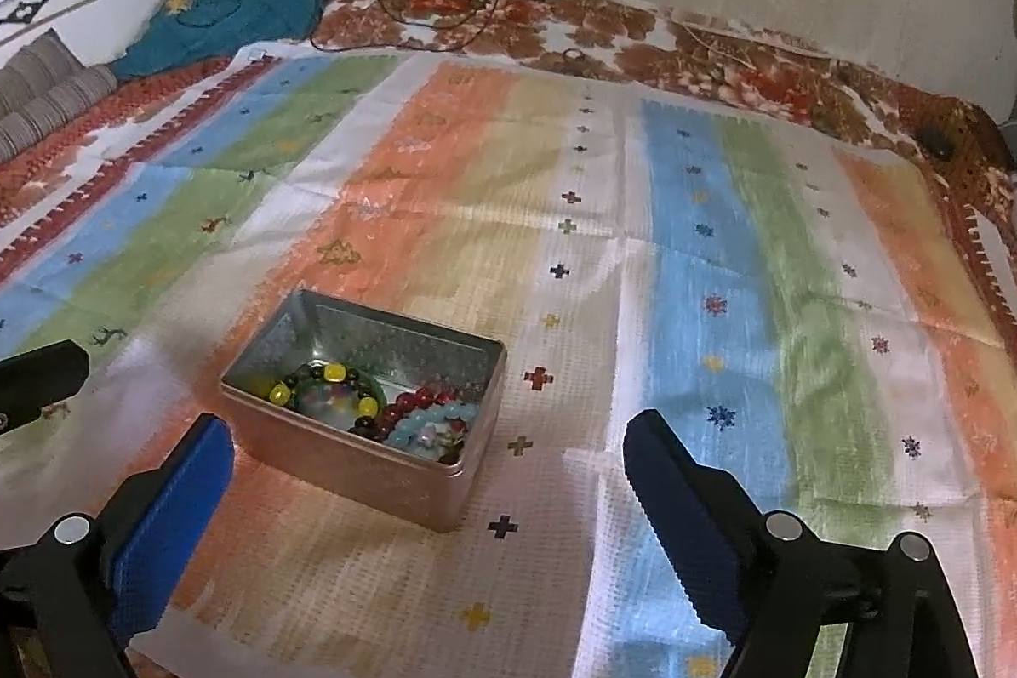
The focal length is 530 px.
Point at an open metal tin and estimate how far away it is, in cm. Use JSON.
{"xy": [303, 458], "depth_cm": 27.4}
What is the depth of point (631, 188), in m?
0.529
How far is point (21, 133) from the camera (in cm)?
63.7
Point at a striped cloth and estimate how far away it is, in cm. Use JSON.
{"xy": [737, 271], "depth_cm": 43.3}
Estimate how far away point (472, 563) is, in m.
0.250
